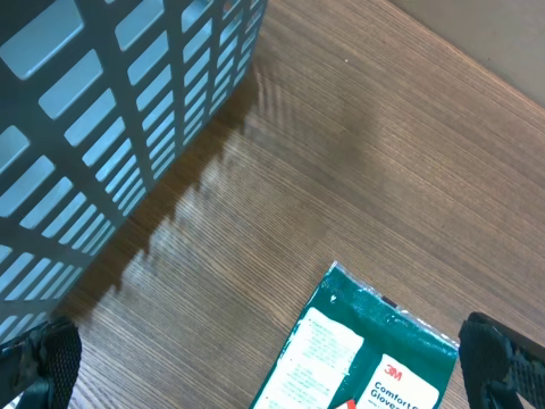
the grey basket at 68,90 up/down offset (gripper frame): up 5 cm
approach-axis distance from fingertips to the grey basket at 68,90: 6 cm
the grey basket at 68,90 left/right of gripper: left
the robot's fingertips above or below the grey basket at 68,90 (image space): below
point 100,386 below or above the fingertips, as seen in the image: below
